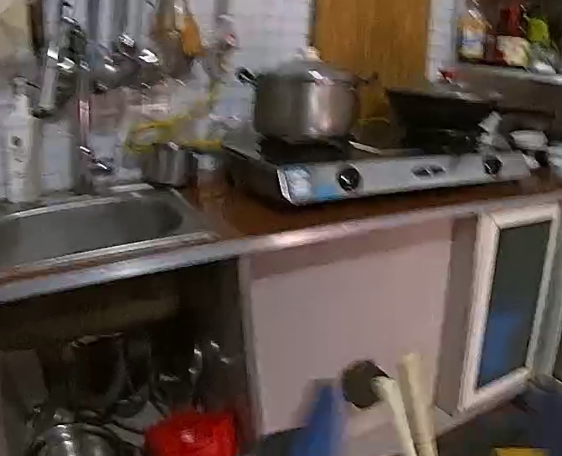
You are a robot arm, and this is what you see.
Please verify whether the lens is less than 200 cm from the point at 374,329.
Yes
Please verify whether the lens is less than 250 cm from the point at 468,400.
Yes
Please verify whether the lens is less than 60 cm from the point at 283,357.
No
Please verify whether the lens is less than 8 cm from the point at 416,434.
No
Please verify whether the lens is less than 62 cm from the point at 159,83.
No
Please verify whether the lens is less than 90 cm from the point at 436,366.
No
